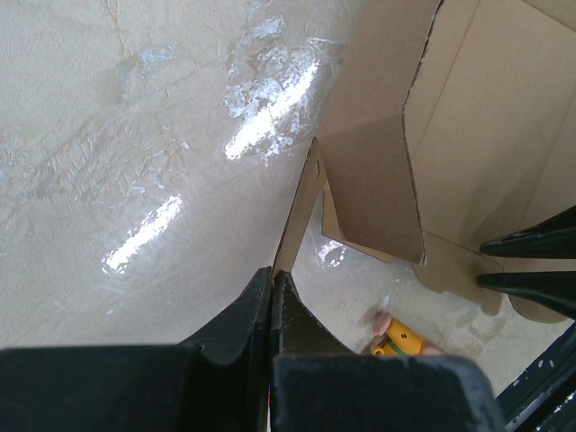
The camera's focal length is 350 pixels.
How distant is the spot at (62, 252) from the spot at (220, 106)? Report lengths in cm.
Roughly 13.7 cm
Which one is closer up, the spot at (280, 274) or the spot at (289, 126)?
The spot at (280, 274)
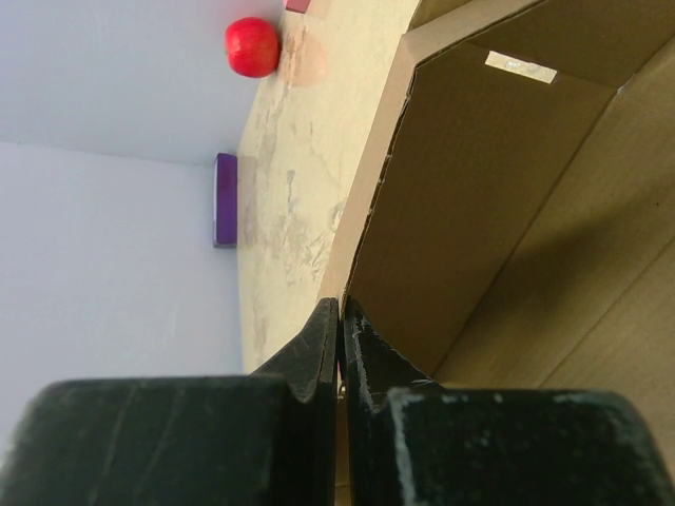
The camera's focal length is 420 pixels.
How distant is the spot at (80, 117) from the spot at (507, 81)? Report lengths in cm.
Roughly 79.7 cm
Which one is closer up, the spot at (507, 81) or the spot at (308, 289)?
The spot at (507, 81)
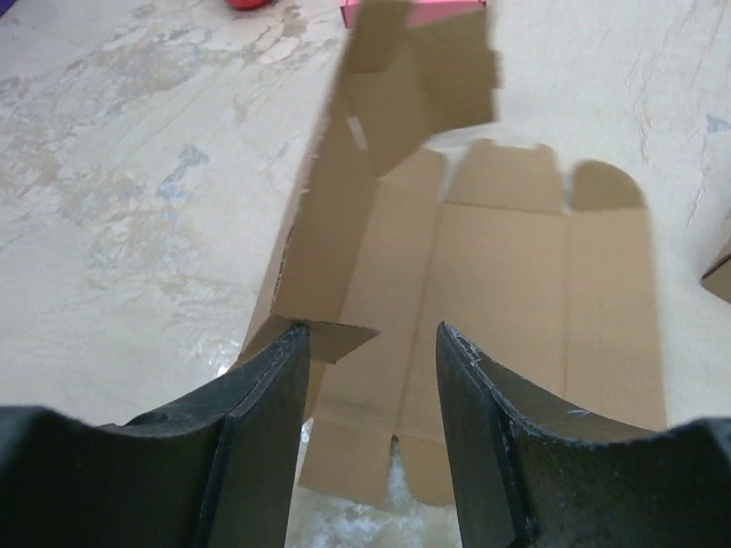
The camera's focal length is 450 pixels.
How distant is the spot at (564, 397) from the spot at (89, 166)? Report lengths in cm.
Roughly 43.1 cm
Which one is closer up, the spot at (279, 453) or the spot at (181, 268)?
The spot at (279, 453)
